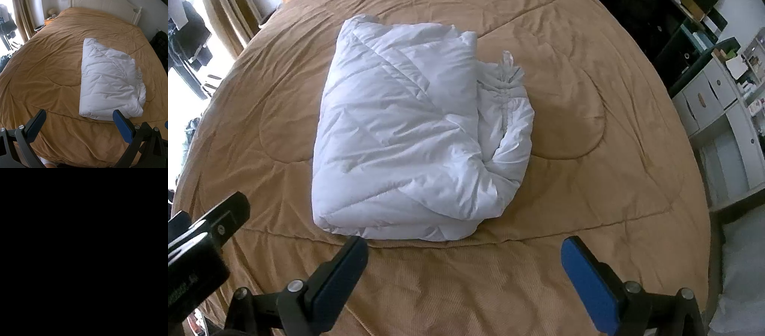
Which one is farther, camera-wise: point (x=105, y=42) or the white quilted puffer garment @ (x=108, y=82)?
point (x=105, y=42)
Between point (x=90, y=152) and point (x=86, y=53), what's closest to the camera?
point (x=90, y=152)
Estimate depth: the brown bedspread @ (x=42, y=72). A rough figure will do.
38 cm
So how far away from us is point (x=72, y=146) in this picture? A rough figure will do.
24 cm
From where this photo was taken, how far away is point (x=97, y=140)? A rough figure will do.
27 cm
